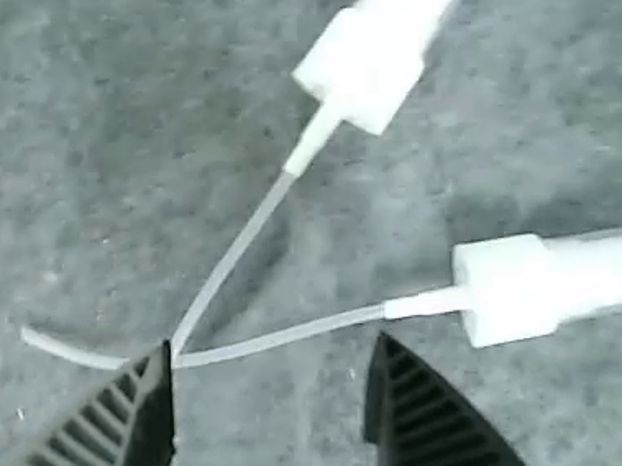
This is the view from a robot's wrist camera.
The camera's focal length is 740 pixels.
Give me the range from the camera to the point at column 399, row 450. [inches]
4 inches.

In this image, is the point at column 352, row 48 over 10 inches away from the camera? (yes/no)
No.

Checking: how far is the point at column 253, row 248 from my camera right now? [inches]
7 inches.

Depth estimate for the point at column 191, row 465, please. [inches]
7 inches.

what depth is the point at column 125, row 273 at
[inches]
7 inches.

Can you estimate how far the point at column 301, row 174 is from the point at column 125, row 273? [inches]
2 inches.

